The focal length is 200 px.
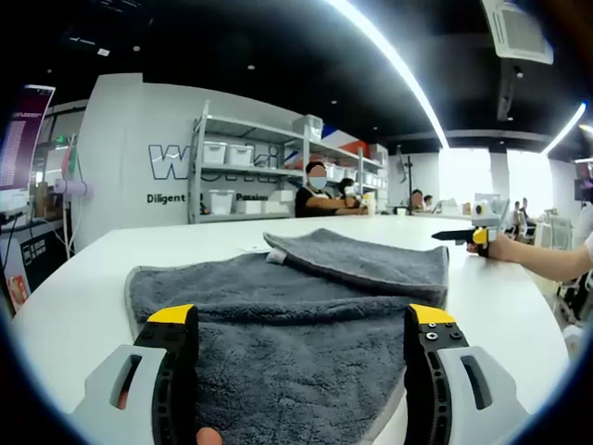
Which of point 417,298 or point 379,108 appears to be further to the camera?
point 379,108

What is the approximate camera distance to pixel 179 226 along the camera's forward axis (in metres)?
0.793

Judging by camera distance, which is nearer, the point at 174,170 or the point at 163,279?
the point at 163,279

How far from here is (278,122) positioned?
10.330 feet

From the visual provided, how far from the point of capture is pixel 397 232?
0.757 meters

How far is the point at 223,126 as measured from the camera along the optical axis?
2.130 metres

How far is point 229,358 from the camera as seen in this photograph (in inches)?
4.09

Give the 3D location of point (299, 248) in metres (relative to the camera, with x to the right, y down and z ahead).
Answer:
(-0.001, 0.047, 0.346)

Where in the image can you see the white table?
[83, 278]

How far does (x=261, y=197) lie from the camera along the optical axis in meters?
3.107

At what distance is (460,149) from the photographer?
13.198ft

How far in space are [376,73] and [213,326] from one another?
3.430 m

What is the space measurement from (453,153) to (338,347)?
21.140ft

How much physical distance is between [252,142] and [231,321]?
3.114 m

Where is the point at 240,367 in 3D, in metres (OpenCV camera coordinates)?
(-0.039, 0.094, 0.098)

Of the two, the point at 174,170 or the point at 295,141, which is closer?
the point at 174,170

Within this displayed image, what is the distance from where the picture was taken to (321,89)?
2.780 metres

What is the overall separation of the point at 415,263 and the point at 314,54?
2.790 m
